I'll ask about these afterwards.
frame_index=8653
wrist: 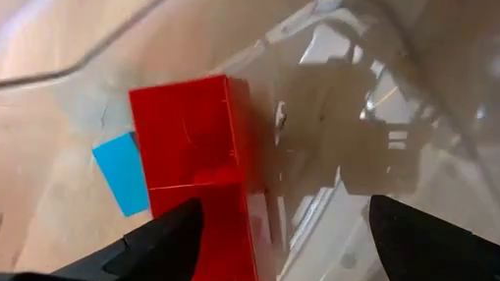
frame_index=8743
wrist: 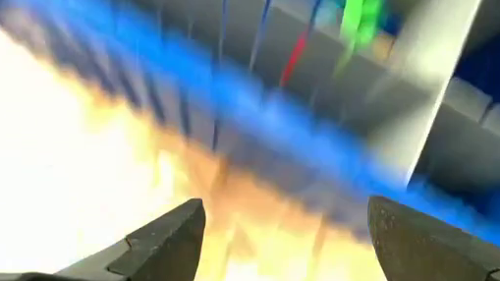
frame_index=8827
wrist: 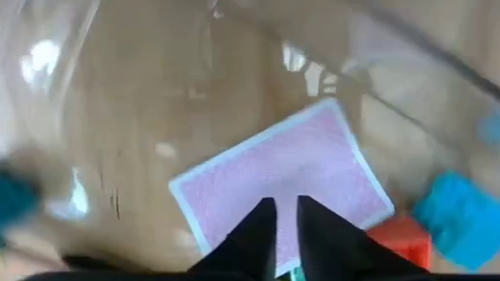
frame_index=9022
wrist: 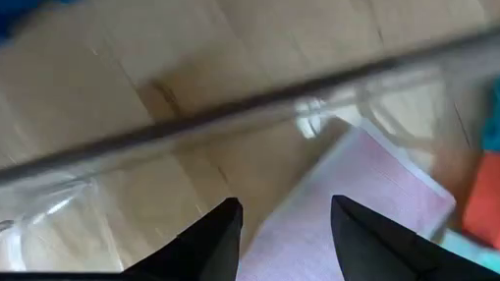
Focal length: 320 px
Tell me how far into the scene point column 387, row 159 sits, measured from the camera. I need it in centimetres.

12.4 centimetres

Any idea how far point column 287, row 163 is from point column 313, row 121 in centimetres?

1.9 centimetres

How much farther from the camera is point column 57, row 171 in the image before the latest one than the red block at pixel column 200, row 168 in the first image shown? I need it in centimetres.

4.6 centimetres

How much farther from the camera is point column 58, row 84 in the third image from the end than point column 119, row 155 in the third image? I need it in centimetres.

20.6 centimetres

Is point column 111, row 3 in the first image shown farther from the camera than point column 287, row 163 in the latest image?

yes

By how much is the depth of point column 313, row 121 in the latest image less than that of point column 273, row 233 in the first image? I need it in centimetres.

3.3 centimetres

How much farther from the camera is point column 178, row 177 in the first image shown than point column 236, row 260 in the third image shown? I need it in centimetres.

4.7 centimetres

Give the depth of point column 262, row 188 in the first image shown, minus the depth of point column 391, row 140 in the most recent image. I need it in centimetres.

2.4 centimetres

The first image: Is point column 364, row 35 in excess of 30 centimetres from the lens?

no

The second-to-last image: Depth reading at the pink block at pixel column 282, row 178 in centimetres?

15.5 centimetres

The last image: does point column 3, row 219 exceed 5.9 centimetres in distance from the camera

yes

